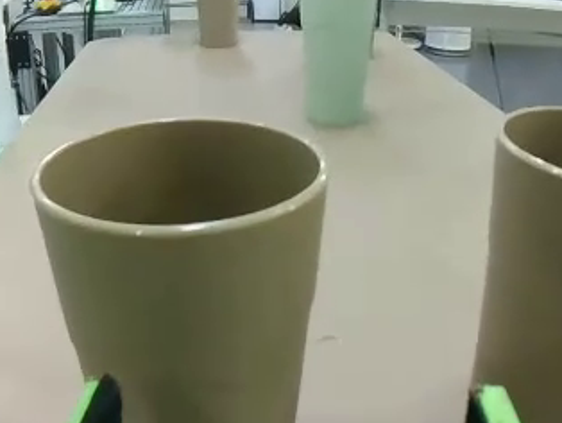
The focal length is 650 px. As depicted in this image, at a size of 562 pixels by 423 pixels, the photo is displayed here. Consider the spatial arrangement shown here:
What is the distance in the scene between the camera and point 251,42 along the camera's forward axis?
116.7 centimetres

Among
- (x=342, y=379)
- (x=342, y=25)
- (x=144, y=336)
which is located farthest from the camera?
(x=342, y=25)

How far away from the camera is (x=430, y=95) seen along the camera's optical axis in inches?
33.04

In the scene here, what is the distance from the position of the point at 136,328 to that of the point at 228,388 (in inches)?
1.30

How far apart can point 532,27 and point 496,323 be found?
205.9 cm

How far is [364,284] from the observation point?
428 mm

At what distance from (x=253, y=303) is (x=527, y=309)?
0.335 ft

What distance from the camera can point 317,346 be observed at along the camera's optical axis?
14.39 inches

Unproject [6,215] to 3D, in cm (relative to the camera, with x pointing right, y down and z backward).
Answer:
(-23.3, 0.5, -51.1)

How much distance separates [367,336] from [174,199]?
0.609ft

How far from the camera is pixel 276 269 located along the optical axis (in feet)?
0.546

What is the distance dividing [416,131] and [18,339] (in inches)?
19.70

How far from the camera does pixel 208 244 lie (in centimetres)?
15.1

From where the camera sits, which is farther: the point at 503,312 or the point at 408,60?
the point at 408,60

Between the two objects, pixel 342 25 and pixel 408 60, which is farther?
pixel 408 60

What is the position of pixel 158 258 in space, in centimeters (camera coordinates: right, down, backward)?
(-2.9, 1.1, -15.1)

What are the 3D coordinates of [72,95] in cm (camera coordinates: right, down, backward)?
(-28.6, -15.8, -83.8)

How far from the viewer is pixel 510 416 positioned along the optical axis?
10.9 cm

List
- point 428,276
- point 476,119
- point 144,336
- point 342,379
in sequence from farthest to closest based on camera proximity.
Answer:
point 476,119 → point 428,276 → point 342,379 → point 144,336

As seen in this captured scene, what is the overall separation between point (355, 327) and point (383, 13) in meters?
1.755

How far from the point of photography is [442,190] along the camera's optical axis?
0.563 m

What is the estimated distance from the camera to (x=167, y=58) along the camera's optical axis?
3.434ft

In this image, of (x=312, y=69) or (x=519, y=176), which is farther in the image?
(x=312, y=69)
